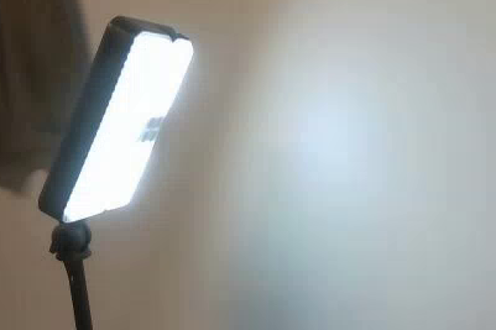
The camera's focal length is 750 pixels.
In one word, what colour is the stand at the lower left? Black
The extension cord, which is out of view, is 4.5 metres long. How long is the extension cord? The extension cord is 4.5 metres long.
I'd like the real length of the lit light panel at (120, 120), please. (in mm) 294
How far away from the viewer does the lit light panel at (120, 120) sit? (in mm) 1029
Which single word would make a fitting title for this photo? Lamp
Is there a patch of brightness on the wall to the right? Yes, the wall has a bright patch on it.
